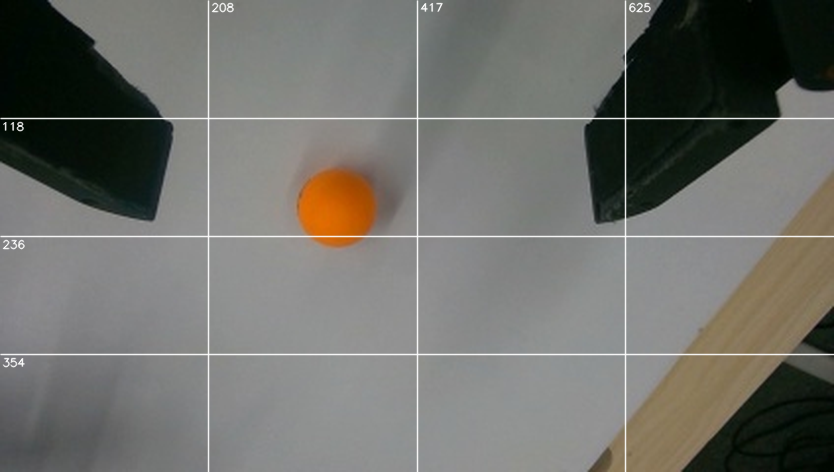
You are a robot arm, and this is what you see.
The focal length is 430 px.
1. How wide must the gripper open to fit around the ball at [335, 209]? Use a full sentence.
The true width of the ball at [335, 209] is 3.9 cm.
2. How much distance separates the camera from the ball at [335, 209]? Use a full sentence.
The ball at [335, 209] is at a depth of 21.0 cm.
